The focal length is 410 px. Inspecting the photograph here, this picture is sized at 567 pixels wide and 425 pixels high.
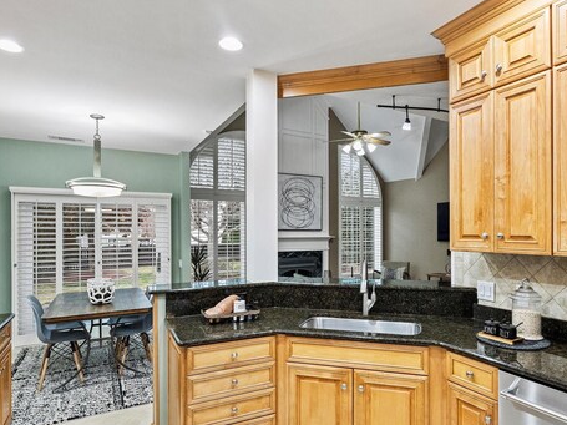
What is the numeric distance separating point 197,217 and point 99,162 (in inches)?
85.3

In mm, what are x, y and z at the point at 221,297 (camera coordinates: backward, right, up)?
(-2908, -434, -604)

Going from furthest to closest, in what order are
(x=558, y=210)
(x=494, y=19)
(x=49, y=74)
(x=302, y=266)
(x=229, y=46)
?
(x=302, y=266), (x=49, y=74), (x=229, y=46), (x=494, y=19), (x=558, y=210)

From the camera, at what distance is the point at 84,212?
565 cm

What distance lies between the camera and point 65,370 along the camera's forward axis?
14.3 feet

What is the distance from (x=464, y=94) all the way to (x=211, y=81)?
2001 millimetres

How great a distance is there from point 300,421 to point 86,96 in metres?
3.27

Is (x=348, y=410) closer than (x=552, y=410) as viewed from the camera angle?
No

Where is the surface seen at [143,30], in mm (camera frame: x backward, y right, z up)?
(-2573, -830, 1090)

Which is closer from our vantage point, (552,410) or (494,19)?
(552,410)

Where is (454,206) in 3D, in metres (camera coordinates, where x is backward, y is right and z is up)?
(-2.36, 1.02, 0.04)

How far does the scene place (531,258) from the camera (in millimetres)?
2199

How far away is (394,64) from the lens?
9.63ft

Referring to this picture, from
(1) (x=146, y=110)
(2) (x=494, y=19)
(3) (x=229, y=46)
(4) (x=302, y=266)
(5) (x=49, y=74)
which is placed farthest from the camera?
(4) (x=302, y=266)

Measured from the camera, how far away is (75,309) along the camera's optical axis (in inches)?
154

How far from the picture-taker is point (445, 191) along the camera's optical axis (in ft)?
24.5

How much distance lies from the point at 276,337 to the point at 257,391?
33 centimetres

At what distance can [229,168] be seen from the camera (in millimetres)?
6870

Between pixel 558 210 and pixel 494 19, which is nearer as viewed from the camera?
pixel 558 210

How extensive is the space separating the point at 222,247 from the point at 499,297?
16.0ft

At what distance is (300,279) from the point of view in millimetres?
3228

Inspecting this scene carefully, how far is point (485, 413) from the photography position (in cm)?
178

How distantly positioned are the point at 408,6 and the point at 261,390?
2.31 metres
